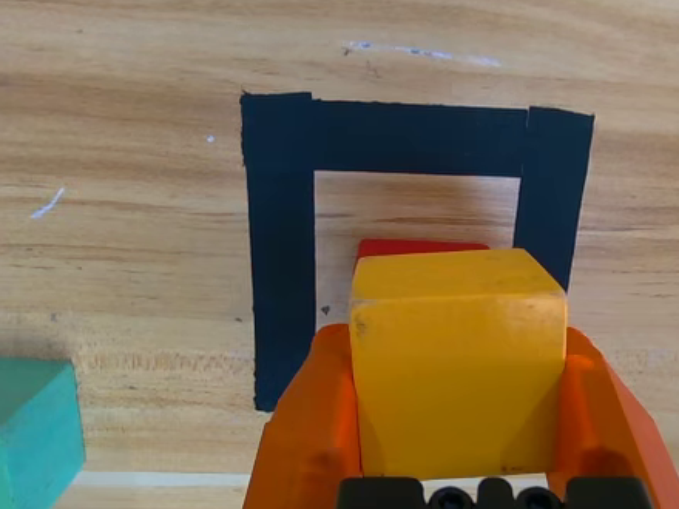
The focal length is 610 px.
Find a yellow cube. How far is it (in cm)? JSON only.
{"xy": [459, 333], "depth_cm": 11.3}
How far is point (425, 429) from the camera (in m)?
0.121
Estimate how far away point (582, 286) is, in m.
0.198
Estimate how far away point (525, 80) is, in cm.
17.4
